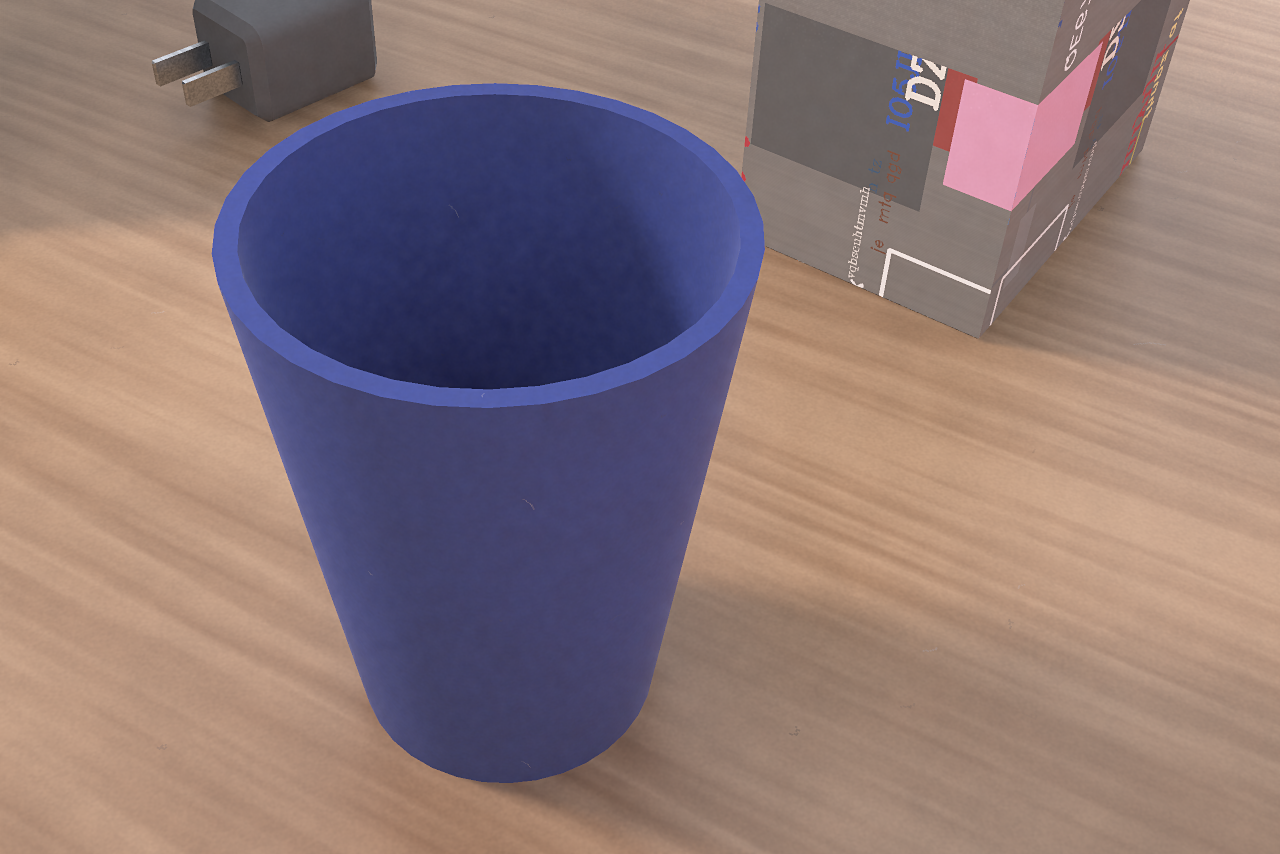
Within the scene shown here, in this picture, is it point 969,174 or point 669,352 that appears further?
point 969,174

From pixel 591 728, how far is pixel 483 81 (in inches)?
8.26

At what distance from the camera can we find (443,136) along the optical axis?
207 millimetres

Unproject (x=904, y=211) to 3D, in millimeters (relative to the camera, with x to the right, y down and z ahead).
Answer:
(54, -44, 300)

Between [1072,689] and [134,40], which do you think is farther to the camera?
[134,40]

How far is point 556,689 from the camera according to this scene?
0.676ft

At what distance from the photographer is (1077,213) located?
0.333m

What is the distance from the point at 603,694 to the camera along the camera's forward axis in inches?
8.43

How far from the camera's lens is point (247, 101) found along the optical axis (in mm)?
355

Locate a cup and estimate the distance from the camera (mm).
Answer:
[504, 496], 170 mm

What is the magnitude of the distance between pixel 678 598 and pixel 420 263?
7.6 cm

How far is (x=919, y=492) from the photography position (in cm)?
27.4

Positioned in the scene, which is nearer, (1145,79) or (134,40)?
(1145,79)

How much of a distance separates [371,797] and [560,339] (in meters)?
0.076

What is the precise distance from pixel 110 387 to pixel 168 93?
0.112 m

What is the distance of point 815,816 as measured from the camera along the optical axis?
0.730ft

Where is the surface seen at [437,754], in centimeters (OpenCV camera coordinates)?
(-3.1, 5.0, 22.2)

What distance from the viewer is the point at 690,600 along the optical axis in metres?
0.253
